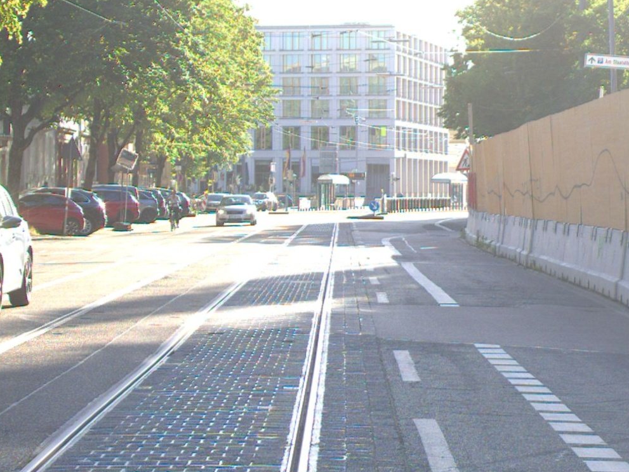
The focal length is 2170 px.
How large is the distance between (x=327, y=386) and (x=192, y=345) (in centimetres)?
428

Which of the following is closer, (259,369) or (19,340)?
(259,369)

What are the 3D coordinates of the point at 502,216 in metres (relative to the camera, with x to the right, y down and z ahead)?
(5.40, -0.56, 62.39)

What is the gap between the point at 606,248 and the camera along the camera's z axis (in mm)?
35833

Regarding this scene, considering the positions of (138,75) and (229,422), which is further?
(138,75)

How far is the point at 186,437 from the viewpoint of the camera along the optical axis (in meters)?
13.4

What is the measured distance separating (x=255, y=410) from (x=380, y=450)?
7.89 ft

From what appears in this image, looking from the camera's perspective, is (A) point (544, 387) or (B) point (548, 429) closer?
(B) point (548, 429)

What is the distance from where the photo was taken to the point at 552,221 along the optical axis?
148 ft

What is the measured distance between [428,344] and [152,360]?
12.3ft

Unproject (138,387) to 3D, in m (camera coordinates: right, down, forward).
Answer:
(-1.34, 1.14, 16.64)

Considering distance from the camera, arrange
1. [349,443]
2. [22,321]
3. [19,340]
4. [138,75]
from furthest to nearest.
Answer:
[138,75], [22,321], [19,340], [349,443]

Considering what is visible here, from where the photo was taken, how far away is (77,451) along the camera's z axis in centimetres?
1262

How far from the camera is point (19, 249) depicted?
2620cm

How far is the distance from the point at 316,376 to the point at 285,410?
2.97 m

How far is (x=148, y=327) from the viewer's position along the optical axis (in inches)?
936

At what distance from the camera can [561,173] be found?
43.3 meters

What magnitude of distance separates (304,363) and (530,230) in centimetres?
3307

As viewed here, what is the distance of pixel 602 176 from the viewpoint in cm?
3662

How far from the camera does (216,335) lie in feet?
74.9

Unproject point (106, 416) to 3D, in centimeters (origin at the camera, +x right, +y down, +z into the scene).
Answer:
(-139, 120, 1464)

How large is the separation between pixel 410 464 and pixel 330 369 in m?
5.94

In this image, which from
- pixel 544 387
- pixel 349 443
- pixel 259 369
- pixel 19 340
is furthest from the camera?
pixel 19 340
